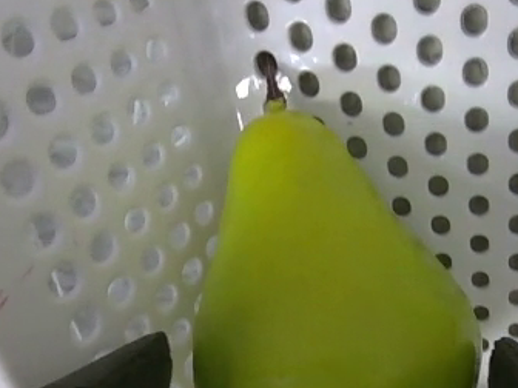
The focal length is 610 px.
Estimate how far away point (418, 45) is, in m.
0.146
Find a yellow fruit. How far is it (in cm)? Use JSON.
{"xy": [339, 344], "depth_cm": 11.7}
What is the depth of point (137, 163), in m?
0.145
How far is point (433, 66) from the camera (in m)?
0.147
